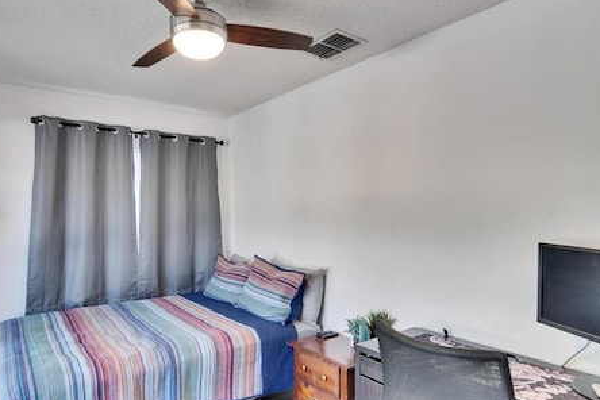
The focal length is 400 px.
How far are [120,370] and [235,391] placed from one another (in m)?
0.75

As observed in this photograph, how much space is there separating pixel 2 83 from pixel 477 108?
11.4ft

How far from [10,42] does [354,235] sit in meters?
2.50

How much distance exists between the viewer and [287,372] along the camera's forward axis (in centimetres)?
270

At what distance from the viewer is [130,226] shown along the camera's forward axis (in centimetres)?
355

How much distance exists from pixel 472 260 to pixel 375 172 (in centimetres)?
88

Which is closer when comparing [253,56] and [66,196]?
[253,56]

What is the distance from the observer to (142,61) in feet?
7.19

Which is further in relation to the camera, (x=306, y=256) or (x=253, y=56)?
(x=306, y=256)

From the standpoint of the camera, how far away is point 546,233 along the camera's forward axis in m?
1.90

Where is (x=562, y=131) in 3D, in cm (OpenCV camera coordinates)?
(118, -30, 187)

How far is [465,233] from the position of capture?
220 cm

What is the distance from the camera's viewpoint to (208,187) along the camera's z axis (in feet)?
13.4

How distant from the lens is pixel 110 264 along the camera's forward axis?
3.44 m

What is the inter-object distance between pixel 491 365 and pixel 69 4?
237 centimetres

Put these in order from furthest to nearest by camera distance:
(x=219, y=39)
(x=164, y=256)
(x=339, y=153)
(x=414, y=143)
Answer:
1. (x=164, y=256)
2. (x=339, y=153)
3. (x=414, y=143)
4. (x=219, y=39)

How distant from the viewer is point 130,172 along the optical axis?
3597 mm

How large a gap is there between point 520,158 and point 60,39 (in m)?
2.63

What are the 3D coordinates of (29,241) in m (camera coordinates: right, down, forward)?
(-2.23, 0.34, 3.15)

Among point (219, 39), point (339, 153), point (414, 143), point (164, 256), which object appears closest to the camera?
point (219, 39)

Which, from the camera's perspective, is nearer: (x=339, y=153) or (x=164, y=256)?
(x=339, y=153)

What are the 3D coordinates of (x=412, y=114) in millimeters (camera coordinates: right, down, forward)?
(682, -515, 2505)

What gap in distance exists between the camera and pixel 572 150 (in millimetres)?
1843
